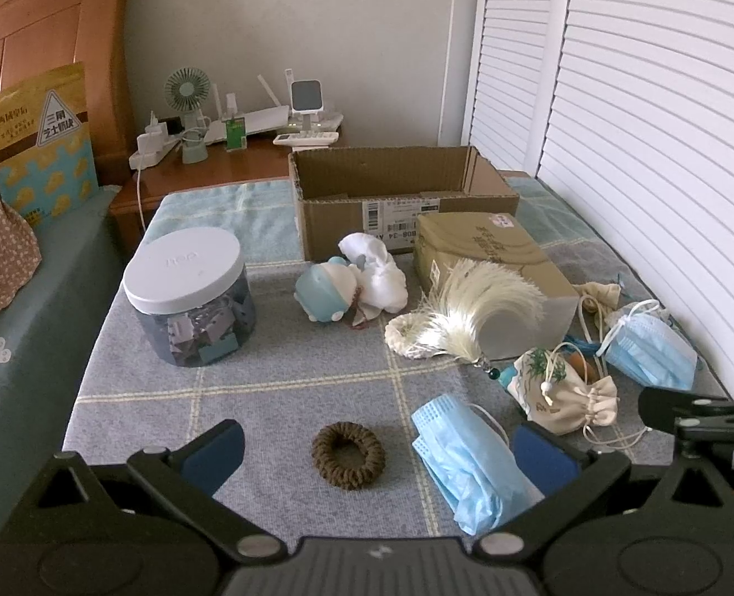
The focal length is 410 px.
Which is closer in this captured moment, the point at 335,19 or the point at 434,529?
the point at 434,529

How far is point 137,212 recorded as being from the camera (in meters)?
0.680

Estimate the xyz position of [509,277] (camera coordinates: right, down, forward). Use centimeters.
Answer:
(10.0, -1.5, 27.9)

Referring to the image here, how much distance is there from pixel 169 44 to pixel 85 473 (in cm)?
110.1

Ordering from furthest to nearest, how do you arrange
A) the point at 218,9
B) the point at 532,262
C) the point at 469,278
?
the point at 218,9 > the point at 532,262 > the point at 469,278

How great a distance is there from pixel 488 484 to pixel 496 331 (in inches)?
4.72

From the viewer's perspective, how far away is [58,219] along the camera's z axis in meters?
0.671

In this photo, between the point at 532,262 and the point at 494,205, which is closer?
the point at 532,262

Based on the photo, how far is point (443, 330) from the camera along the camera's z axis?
0.275 m

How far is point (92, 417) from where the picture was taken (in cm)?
26.1

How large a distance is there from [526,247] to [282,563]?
0.322m

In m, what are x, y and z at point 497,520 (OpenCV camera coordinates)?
(0.069, 0.118, 0.189)

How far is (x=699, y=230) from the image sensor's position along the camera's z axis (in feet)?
1.054

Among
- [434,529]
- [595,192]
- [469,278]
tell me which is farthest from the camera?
[595,192]

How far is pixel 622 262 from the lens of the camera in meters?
0.455

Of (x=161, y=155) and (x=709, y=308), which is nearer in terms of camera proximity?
(x=709, y=308)

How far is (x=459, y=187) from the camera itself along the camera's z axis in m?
0.526

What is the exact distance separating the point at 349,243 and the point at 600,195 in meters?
0.363

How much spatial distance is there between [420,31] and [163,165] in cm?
70.5

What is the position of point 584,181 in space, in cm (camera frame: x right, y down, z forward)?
(30.9, -17.2, 52.0)

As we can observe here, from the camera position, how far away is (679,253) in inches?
13.95

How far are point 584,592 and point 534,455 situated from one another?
0.079 m

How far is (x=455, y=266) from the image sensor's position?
304mm
